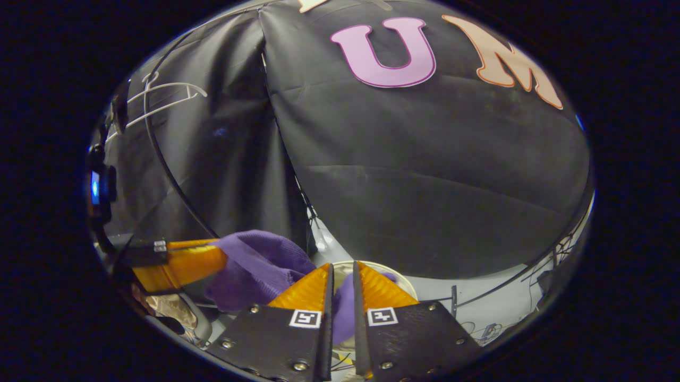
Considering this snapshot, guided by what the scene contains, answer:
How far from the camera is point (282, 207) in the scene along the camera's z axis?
686mm

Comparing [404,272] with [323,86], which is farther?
[404,272]

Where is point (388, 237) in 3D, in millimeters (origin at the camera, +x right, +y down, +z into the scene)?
(199, 201, 676)

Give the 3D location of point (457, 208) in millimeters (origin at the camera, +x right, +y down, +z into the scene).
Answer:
(379, 50, 460)

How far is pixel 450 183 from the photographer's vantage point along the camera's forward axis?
43.4 cm

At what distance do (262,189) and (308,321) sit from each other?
0.665m

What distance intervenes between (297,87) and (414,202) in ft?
2.019

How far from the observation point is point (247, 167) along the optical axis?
1.854 ft

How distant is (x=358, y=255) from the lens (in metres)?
0.864

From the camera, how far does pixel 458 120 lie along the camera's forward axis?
0.320 metres

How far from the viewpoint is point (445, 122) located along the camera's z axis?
345 mm

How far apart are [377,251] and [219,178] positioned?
0.767m

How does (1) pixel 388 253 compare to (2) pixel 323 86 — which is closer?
(2) pixel 323 86

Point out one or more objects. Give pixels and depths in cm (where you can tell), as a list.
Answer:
- white hanger [159, 98]
- purple garment [255, 265]
- black cloth wall [425, 175]: 46.4 cm

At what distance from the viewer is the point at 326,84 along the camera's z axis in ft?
1.429

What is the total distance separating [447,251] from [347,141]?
617mm

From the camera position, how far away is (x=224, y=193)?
0.516m

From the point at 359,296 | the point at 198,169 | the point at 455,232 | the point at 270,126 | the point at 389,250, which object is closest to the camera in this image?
the point at 359,296
